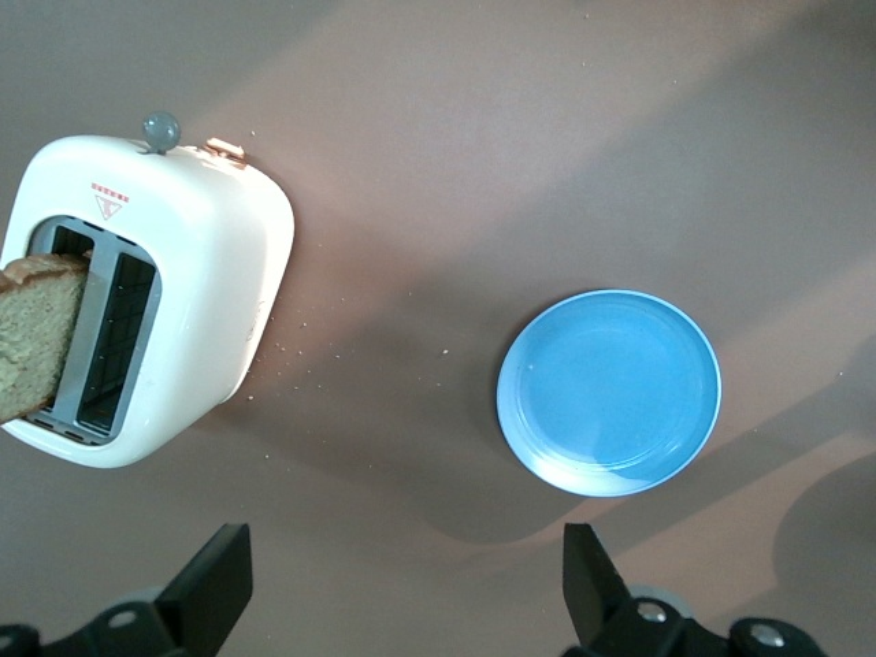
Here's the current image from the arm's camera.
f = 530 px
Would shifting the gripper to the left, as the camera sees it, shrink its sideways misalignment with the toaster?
yes
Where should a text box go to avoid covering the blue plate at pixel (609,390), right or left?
left
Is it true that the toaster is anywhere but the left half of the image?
no
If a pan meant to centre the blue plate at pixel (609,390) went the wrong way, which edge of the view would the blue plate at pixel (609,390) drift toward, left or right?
right
